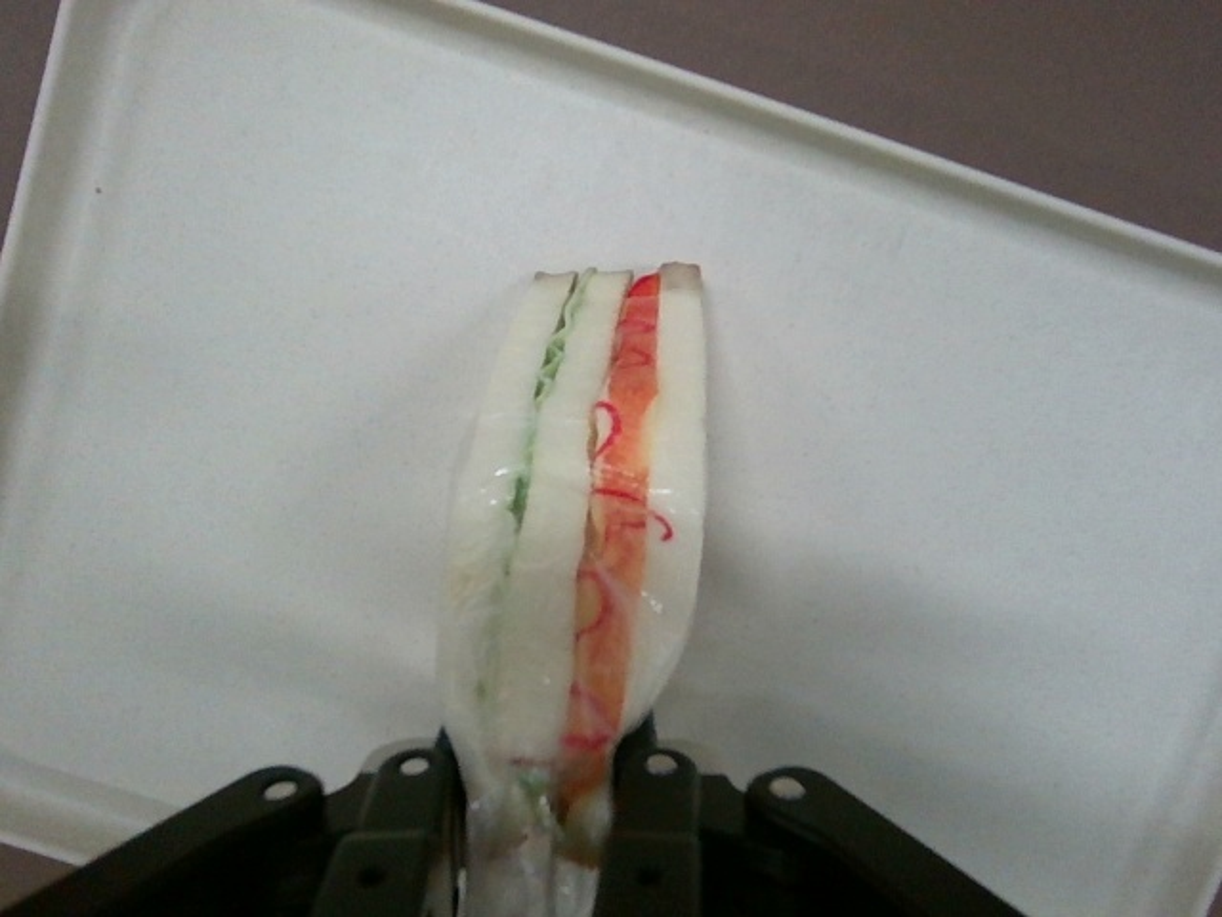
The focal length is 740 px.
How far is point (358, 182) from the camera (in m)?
0.208
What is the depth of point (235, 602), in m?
0.220
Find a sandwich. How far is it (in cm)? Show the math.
Position in the image: (573, 554)
Edge pixels: (444, 576), (695, 602)
Size in the image = √((695 − 444)² + (602 − 576)²) = 252 px
Physical size ≈ 4.6 cm
Depth = focal length × physical size ÷ size in the image = 740 × 4.6 ÷ 252 = 13.5 cm
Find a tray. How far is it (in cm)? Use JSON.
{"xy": [955, 478], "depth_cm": 21.2}
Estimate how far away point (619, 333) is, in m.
0.175
